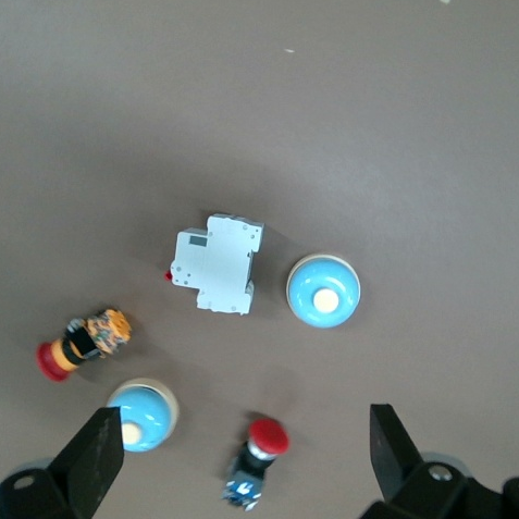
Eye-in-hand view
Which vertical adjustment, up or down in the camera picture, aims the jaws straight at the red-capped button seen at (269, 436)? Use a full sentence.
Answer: In the wrist camera frame, the gripper points at the red-capped button seen at (269, 436) by going down.
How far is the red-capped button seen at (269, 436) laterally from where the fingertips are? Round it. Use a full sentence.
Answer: The lateral shift required before the jaws line up with the red-capped button seen at (269, 436) is 1 cm to the right.
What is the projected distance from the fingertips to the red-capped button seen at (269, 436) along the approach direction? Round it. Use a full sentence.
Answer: In the gripper's forward direction, the gap from the tips to the red-capped button seen at (269, 436) measures 20 cm.
